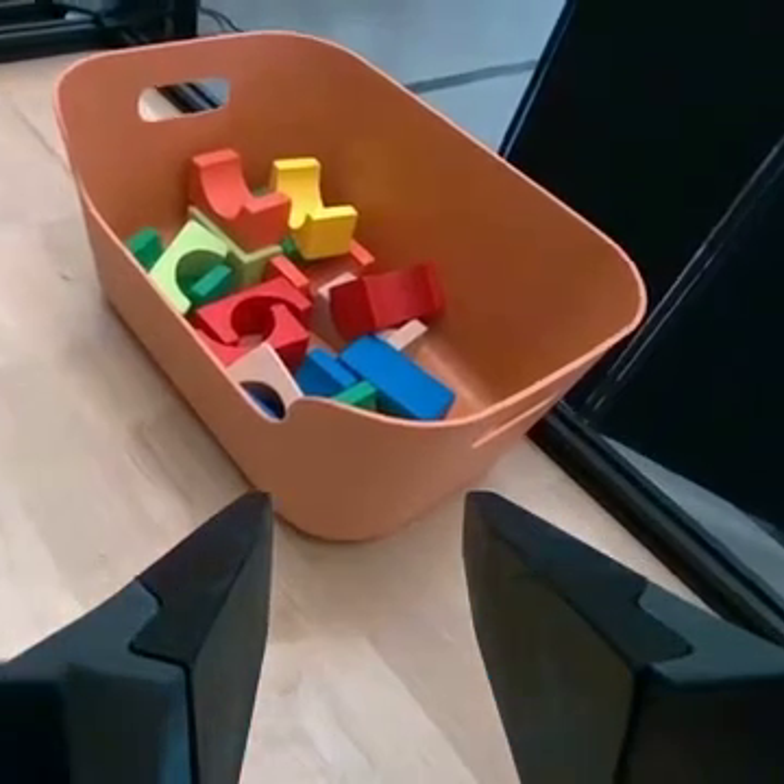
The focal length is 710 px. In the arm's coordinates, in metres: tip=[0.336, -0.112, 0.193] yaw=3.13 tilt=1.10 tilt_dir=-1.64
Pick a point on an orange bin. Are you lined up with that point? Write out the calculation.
Orange bin: pixel (536, 262)
Spot straight below the gripper: below the picture
Gap right in the picture ≈ 0.122 m
Gap up in the picture ≈ 0.234 m
Picture right, in the arm's axes = (cos(yaw), sin(yaw)) = (cos(3.13), sin(3.13)) = (-1.000, 0.012)
Picture up, in the arm's axes = (-sin(yaw), cos(yaw)) = (-0.012, -1.000)
Move = gap right × picture right + gap up × picture up = 0.122 × (-1.000, 0.012) + 0.234 × (-0.012, -1.000) = (-0.125, -0.233) m
Goal = tip + move = (0.336, -0.112) + (-0.125, -0.233) = (0.211, -0.345) m
Distance to move = √((-0.125)² + (-0.233)²) = 0.264 m
Lined up (within 0.02 m)? 0.264 ≥ 0.02, so no
